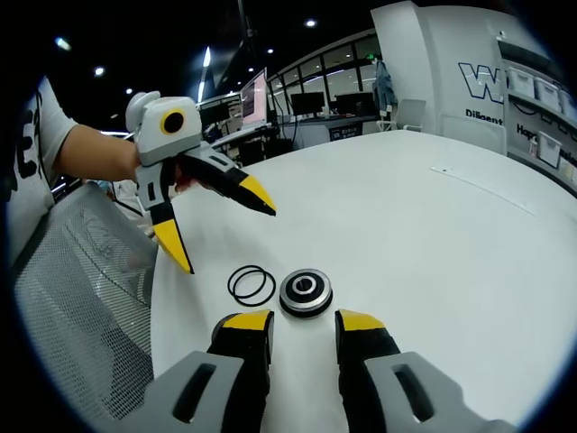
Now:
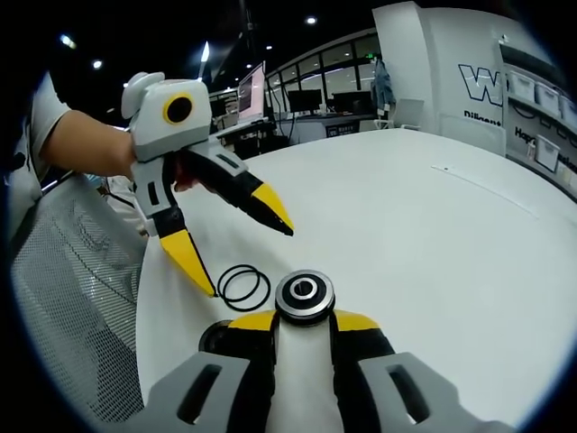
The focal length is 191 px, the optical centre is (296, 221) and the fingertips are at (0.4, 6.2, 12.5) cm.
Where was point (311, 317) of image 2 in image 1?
[311, 310]
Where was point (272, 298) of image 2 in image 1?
[277, 294]
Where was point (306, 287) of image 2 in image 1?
[307, 283]
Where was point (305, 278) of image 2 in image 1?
[305, 276]
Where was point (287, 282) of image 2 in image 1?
[289, 280]
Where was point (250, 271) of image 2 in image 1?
[257, 270]
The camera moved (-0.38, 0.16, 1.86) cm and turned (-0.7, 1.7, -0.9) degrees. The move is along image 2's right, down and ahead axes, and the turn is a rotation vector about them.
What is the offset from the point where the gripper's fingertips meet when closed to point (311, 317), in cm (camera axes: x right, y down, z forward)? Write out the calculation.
Match in image 1: (311, 310)
Lens distortion: too large to triangulate
Depth ≈ 11.4 cm
Right of the camera ≈ 1.0 cm
Down from the camera ≈ 6.3 cm
Offset = (right, down, depth) - fingertips = (1.0, 6.3, 11.4) - (0.4, 6.2, 12.5) = (0.6, 0.1, -1.1) cm
If I closed now, would that point be between the fingertips? yes
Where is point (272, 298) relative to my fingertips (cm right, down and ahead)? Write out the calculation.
Match in image 1: (277, 294)
Lens distortion: small
Without the rotation = (277, 294) rotated by (0.7, -1.7, 0.9) degrees = (270, 291)
Shift in y = 291 - 298 = -7 px, too small to triangulate
Depth ≈ 14.8 cm
Right of the camera ≈ -2.0 cm
Down from the camera ≈ 6.3 cm
Offset = (right, down, depth) - fingertips = (-2.0, 6.3, 14.8) - (0.4, 6.2, 12.5) = (-2.4, 0.1, 2.3) cm
If I closed now, would that point be between the fingertips? no
